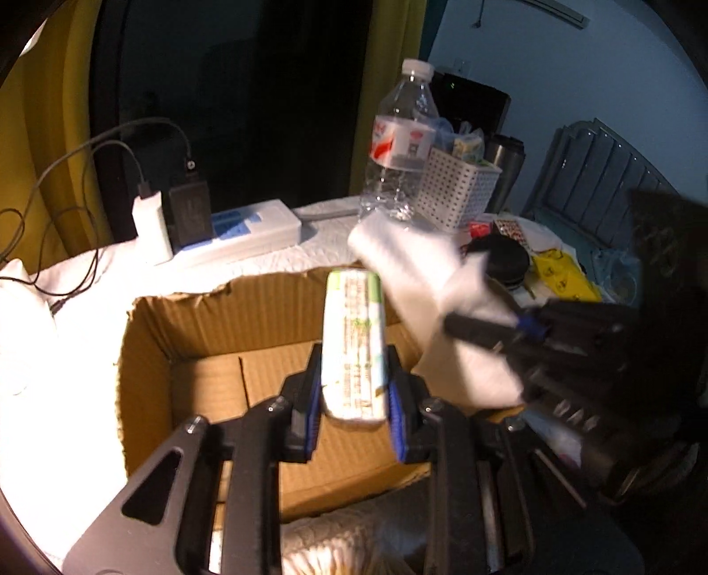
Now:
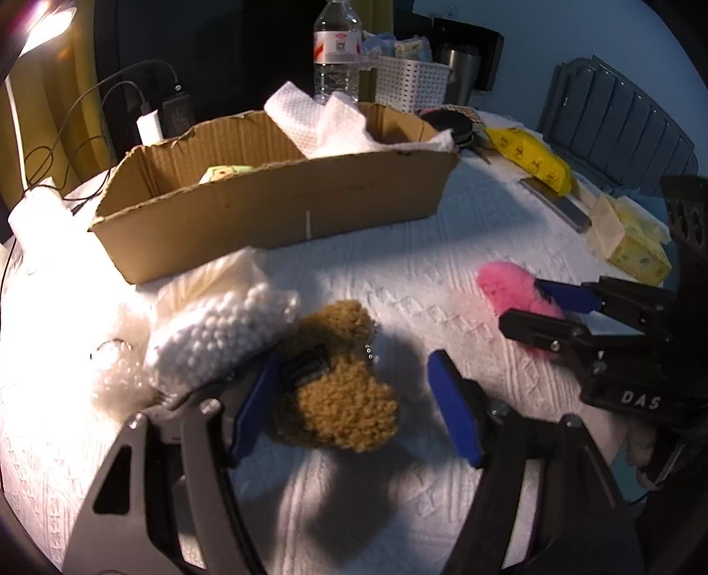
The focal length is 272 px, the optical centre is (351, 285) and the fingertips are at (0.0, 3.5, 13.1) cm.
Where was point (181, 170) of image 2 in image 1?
[209, 332]
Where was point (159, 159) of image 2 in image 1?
[175, 315]
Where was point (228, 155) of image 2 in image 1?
[277, 320]
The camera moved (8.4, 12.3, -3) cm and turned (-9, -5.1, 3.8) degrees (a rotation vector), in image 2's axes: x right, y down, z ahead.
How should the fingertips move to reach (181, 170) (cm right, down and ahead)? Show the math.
Same point in image 1: (209, 332)
Lens distortion: too large to triangulate
Depth ≈ 20.8 cm
Right of the camera ≈ -16.4 cm
Down from the camera ≈ -11.2 cm
Offset = (right, down, depth) − fingertips = (-16.4, -11.2, 20.8) − (0.0, 3.5, 13.1) = (-16.4, -14.7, 7.7) cm
Between the fingers? no
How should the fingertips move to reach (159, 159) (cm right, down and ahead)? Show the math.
Same point in image 1: (175, 315)
Lens distortion: too large to triangulate
Depth ≈ 18.9 cm
Right of the camera ≈ -18.2 cm
Down from the camera ≈ -12.1 cm
Offset = (right, down, depth) − fingertips = (-18.2, -12.1, 18.9) − (0.0, 3.5, 13.1) = (-18.2, -15.6, 5.8) cm
Between the fingers? no
